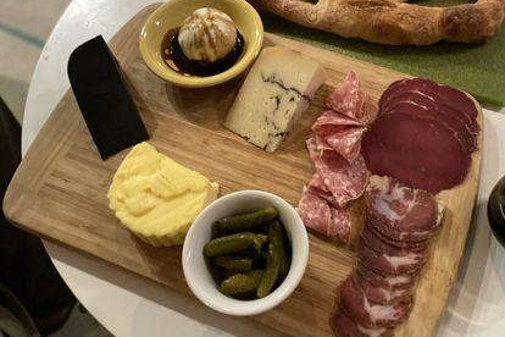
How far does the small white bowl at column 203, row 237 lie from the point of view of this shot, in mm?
Around 665 millimeters.

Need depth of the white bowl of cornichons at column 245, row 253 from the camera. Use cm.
The white bowl of cornichons at column 245, row 253 sits about 66.4 centimeters away.

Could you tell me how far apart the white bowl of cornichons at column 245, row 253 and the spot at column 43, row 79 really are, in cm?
They're about 31.6 centimeters apart.

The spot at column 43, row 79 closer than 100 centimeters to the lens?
Yes.

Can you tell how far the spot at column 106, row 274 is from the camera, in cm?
Around 71.9 centimeters.

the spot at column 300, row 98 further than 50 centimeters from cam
Yes.

